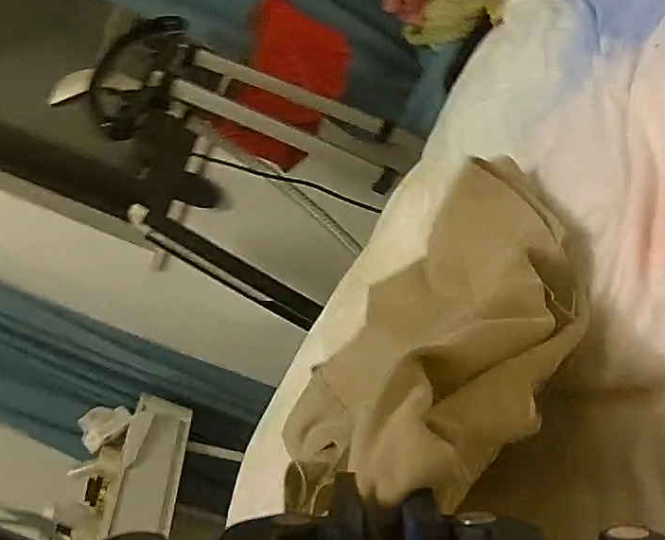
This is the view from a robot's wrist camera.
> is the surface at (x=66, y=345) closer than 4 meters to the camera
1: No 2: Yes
2
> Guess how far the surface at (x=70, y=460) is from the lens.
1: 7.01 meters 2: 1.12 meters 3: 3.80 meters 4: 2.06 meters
4
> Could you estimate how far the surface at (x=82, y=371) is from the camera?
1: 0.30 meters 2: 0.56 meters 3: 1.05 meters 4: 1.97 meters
4
